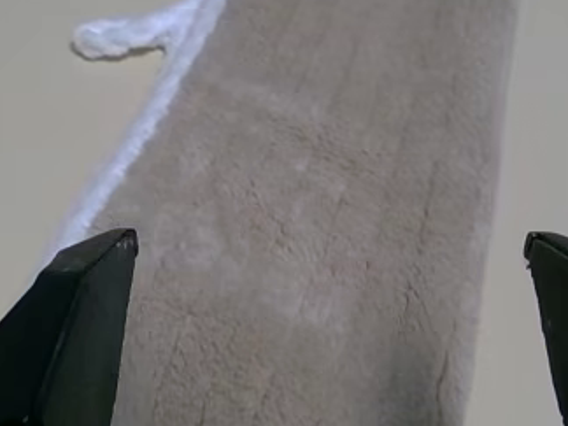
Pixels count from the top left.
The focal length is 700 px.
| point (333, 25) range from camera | 27cm. |
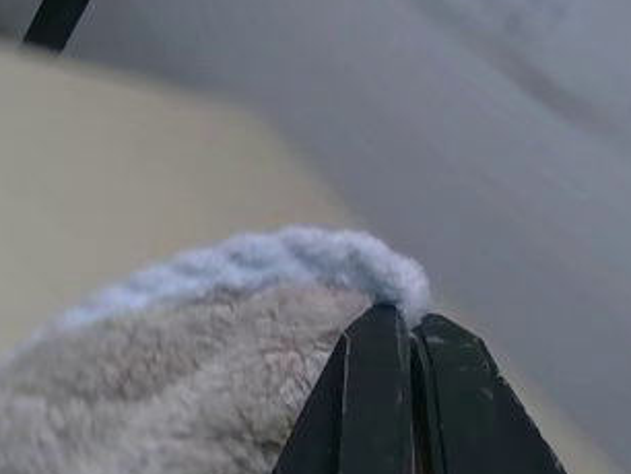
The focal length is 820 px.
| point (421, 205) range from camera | 150cm. |
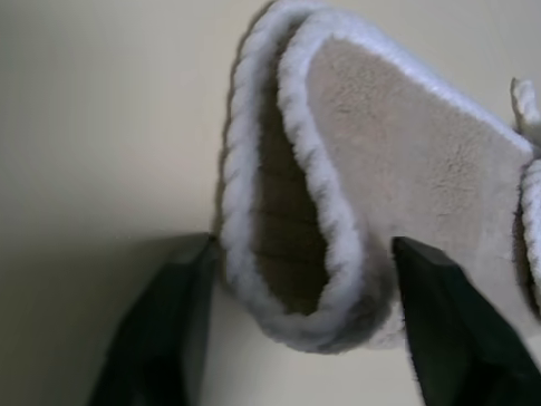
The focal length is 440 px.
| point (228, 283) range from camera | 14cm. |
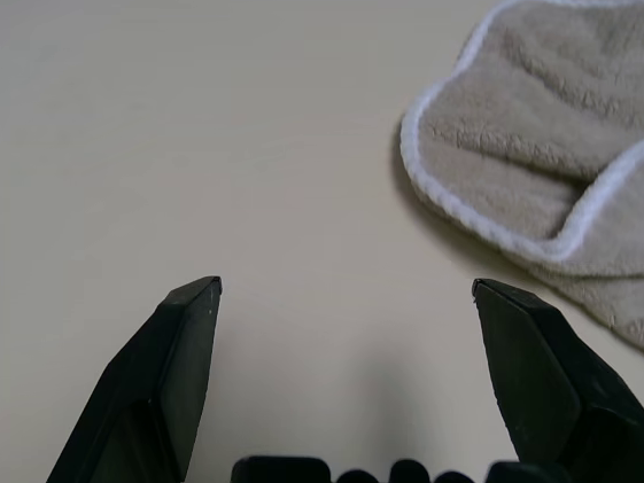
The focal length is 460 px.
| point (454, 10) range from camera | 36cm. |
